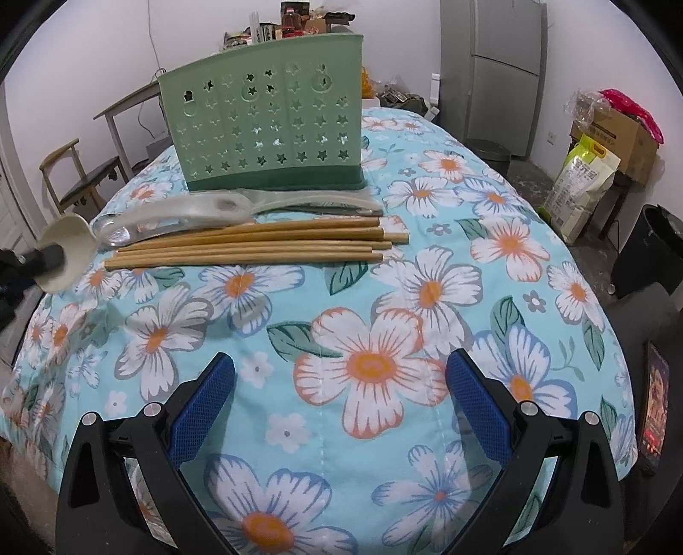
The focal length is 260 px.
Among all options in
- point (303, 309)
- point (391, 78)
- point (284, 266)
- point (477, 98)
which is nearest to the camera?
point (303, 309)

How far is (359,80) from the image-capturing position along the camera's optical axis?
0.528 feet

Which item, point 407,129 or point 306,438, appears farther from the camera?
point 407,129

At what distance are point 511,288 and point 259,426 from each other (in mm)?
160

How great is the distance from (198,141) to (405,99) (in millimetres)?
1943

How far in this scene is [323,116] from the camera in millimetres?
185

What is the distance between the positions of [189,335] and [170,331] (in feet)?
0.048

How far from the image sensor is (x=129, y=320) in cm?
13.5

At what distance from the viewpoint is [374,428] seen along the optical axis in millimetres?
95

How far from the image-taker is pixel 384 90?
1583mm

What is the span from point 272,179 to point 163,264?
12.5cm

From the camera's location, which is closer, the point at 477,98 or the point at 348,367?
the point at 348,367

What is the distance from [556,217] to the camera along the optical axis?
0.912 metres

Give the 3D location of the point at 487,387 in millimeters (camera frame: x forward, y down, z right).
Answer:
(78, 38, 53)

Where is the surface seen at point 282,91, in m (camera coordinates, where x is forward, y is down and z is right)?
(0.166, -0.153, -0.045)

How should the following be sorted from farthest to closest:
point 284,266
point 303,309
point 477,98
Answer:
point 477,98
point 284,266
point 303,309

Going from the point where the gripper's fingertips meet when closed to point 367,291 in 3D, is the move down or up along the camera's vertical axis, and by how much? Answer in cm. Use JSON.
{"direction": "up", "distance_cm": 3.1}

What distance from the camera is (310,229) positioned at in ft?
0.592

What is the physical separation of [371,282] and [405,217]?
7.2 cm

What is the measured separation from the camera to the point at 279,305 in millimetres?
141

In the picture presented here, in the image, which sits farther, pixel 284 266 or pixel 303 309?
pixel 284 266

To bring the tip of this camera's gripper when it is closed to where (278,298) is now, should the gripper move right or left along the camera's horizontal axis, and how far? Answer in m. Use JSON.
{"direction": "left", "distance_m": 0.034}

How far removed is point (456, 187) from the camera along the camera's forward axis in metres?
0.214

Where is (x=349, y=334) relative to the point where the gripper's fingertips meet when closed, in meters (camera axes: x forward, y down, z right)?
(-0.001, -0.011, 0.004)

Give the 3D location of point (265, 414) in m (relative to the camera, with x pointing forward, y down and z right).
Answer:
(0.100, 0.057, -0.032)

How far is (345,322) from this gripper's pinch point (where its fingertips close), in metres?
0.017

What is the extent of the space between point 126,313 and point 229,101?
0.608 feet
